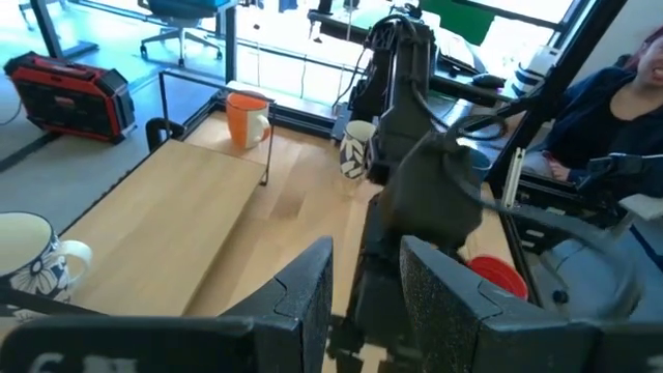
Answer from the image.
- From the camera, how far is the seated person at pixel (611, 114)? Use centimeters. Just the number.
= 130.3
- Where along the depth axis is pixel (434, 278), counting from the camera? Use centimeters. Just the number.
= 7.7
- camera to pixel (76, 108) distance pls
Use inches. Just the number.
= 68.9
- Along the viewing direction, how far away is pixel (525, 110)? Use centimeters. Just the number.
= 71.9
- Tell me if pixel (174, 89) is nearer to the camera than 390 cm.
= yes
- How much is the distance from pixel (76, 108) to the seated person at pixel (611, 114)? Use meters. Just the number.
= 2.498
